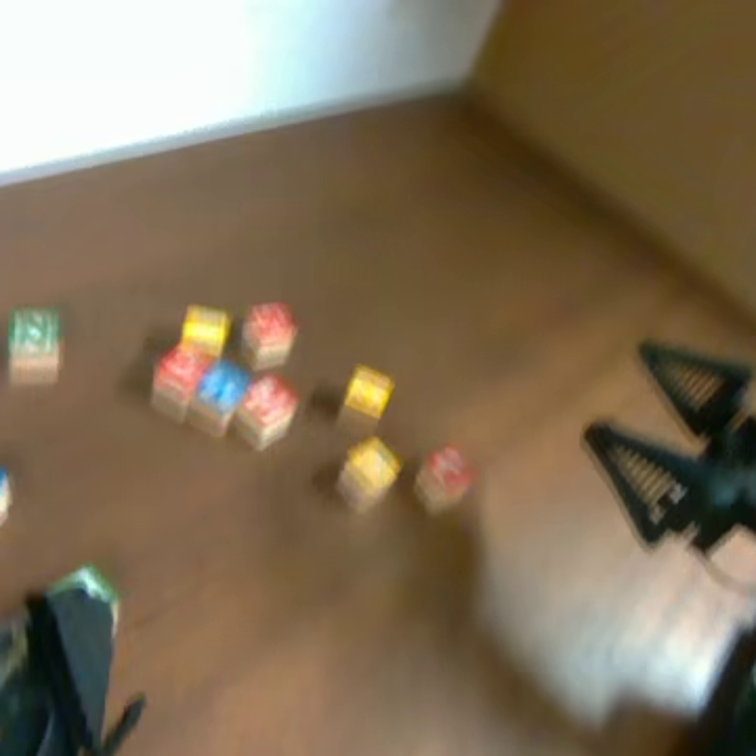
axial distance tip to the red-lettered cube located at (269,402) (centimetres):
39.0
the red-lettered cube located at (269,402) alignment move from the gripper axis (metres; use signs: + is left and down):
(0.135, 0.173)
